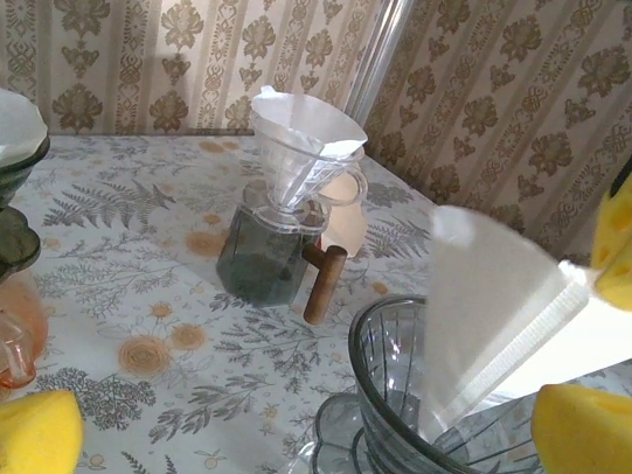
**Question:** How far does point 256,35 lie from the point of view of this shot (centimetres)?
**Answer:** It's about 75.8 cm away.

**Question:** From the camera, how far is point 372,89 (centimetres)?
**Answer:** I'd say 96.9 cm.

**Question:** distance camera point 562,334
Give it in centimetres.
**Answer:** The camera is 17.1 cm from point 562,334.

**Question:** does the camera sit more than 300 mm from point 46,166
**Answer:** Yes

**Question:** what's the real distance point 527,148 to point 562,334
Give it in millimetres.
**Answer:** 677 mm or so.

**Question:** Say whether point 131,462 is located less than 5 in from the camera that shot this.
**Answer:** No

